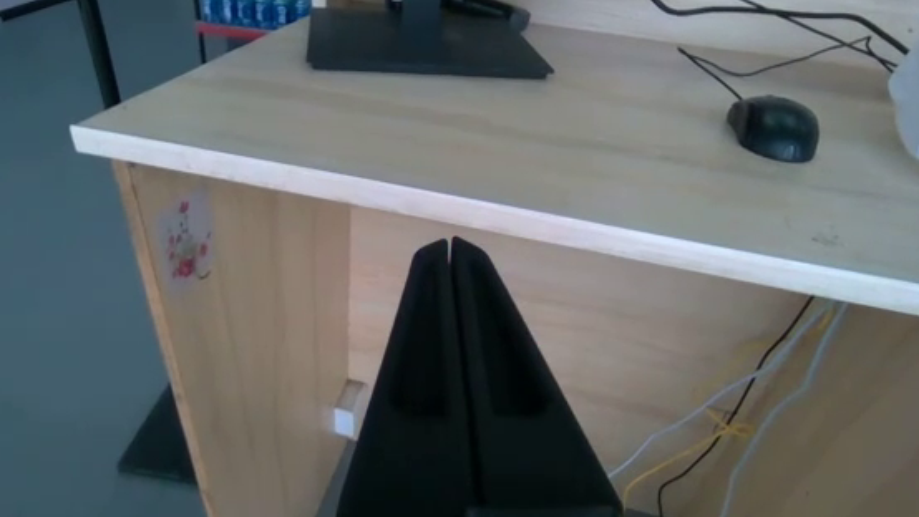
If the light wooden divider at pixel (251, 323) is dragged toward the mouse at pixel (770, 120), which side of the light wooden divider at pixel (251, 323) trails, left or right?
Left.
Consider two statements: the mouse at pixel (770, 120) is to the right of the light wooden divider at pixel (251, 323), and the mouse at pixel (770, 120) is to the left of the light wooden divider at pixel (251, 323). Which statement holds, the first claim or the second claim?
The first claim.
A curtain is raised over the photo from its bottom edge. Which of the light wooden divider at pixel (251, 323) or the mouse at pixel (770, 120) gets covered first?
The light wooden divider.
